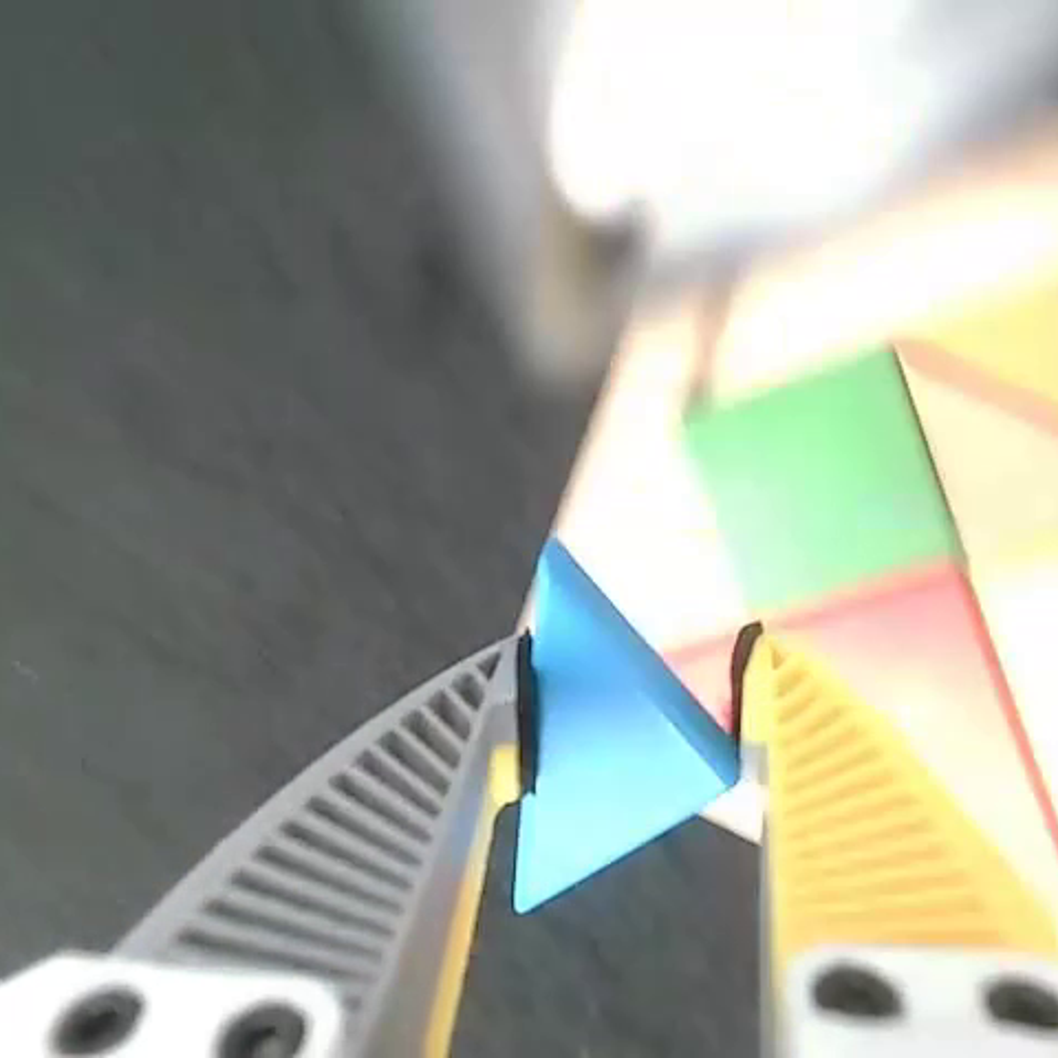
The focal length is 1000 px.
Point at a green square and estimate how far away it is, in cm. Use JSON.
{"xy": [818, 468], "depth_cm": 16.0}
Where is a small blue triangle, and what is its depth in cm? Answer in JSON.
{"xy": [633, 754], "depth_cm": 12.2}
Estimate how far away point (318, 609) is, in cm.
19.8
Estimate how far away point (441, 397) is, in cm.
17.9
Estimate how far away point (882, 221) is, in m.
0.150
